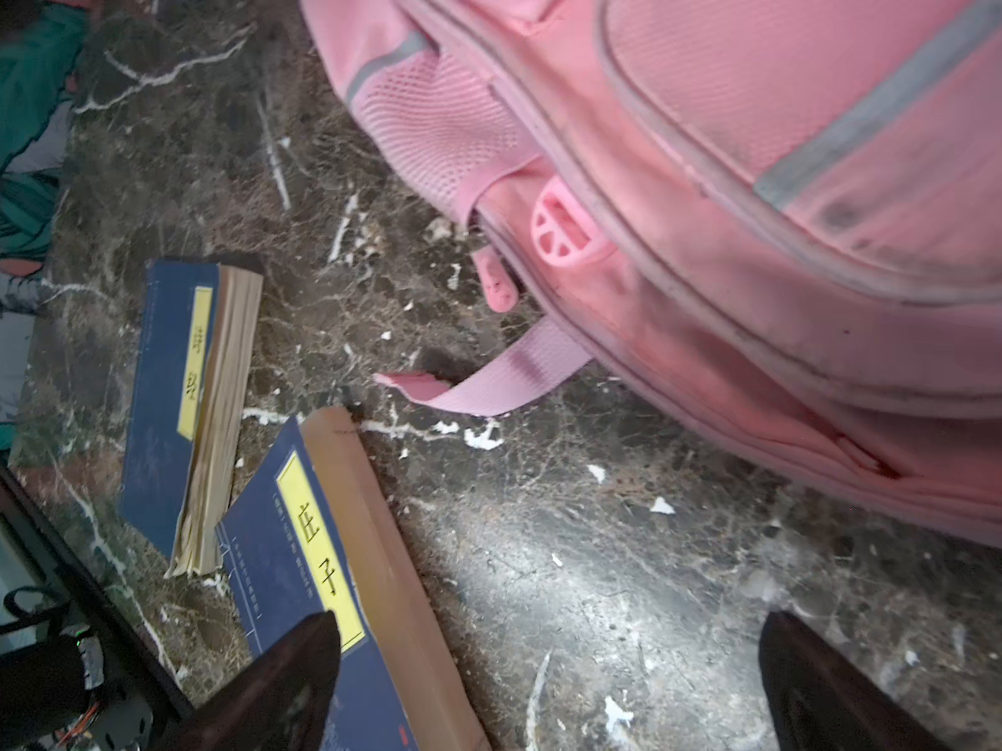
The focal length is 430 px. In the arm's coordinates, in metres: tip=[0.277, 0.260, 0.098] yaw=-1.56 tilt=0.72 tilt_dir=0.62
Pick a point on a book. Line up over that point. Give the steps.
Book: at (202, 298)
Where the gripper would land: (635, 549)
Error right in the picture ~ -0.272 m
Error up in the picture ~ 0.127 m
Picture right, in the arm's axes = (cos(yaw), sin(yaw)) = (cos(-1.56), sin(-1.56)) = (0.011, -1.000)
Picture up, in the arm's axes = (-sin(yaw), cos(yaw)) = (1.000, 0.011)
Move = error right * picture right + error up * picture up = -0.272 * (0.011, -1.000) + 0.127 * (1.000, 0.011) = (0.124, 0.273) m
New position = tip + move = (0.277, 0.260) + (0.124, 0.273) = (0.401, 0.533) m
Distance to move = sqrt(0.124**2 + 0.273**2) = 0.300 m
Lined up before the move (within 0.02 m)? 0.300 >= 0.02, so no
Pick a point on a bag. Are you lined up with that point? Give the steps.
Bag: at (822, 209)
Where the gripper would land: (635, 549)
Error right in the picture ~ 0.062 m
Error up in the picture ~ 0.090 m
Picture right, in the arm's axes = (cos(yaw), sin(yaw)) = (cos(-1.56), sin(-1.56)) = (0.011, -1.000)
Picture up, in the arm's axes = (-sin(yaw), cos(yaw)) = (1.000, 0.011)
Move = error right * picture right + error up * picture up = 0.062 * (0.011, -1.000) + 0.090 * (1.000, 0.011) = (0.091, -0.061) m
New position = tip + move = (0.277, 0.260) + (0.091, -0.061) = (0.368, 0.199) m
Distance to move = sqrt(0.091**2 + (-0.061)**2) = 0.110 m
Lined up (within 0.02 m)? 0.110 >= 0.02, so no
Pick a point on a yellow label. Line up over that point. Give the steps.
Yellow label: at (291, 480)
Where the gripper would land: (635, 549)
Error right in the picture ~ -0.175 m
Error up in the picture ~ 0.022 m
Picture right, in the arm's axes = (cos(yaw), sin(yaw)) = (cos(-1.56), sin(-1.56)) = (0.011, -1.000)
Picture up, in the arm's axes = (-sin(yaw), cos(yaw)) = (1.000, 0.011)
Move = error right * picture right + error up * picture up = -0.175 * (0.011, -1.000) + 0.022 * (1.000, 0.011) = (0.020, 0.175) m
New position = tip + move = (0.277, 0.260) + (0.020, 0.175) = (0.297, 0.435) m
Distance to move = sqrt(0.020**2 + 0.175**2) = 0.176 m
Lined up before the move (within 0.02 m)? 0.176 >= 0.02, so no
